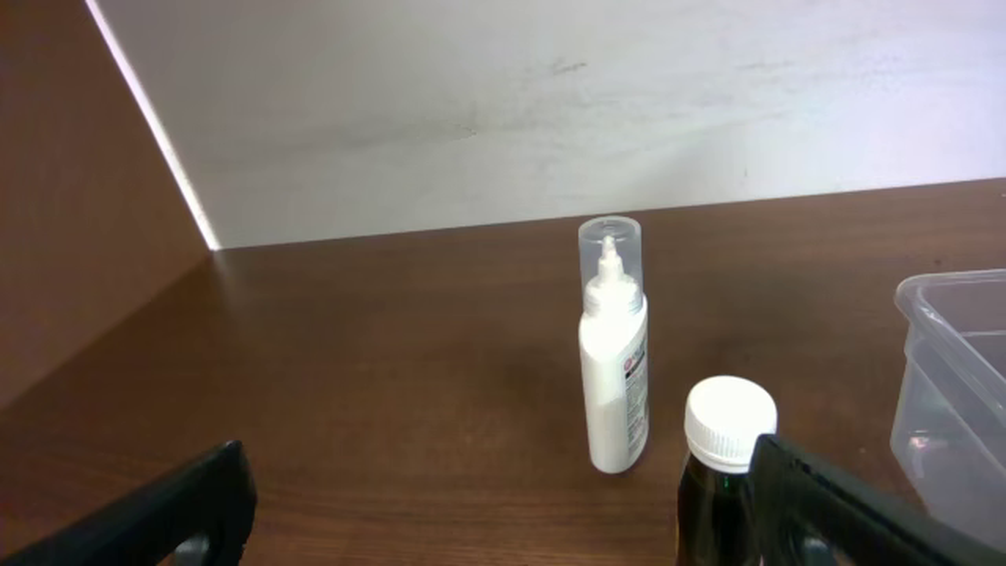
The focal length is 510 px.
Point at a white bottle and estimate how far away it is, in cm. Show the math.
Pixel: (613, 321)
Endpoints: (581, 355), (647, 353)
Span in pixels = sqrt((647 - 581)**2 + (355 - 353)**2) = 66 px
Real span ~ 3.4 cm
Depth = focal length * real span / span in pixels = 510 * 3.4 / 66 = 26.3 cm
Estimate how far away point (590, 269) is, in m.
0.253
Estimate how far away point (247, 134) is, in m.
0.653
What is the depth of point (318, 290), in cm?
57.9
